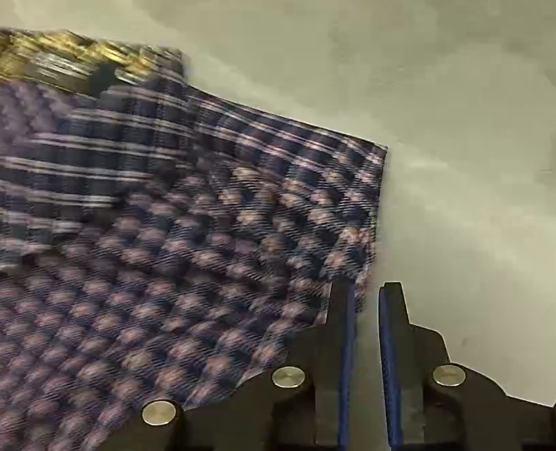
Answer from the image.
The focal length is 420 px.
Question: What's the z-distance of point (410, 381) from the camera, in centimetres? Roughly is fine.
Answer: approximately 8 centimetres

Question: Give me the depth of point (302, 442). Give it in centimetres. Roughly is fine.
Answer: approximately 7 centimetres

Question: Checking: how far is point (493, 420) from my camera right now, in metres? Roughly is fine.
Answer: approximately 0.06 metres

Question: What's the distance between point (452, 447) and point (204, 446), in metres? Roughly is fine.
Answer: approximately 0.05 metres

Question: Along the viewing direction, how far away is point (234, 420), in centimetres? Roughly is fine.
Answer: approximately 7 centimetres

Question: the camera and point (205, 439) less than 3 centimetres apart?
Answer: no

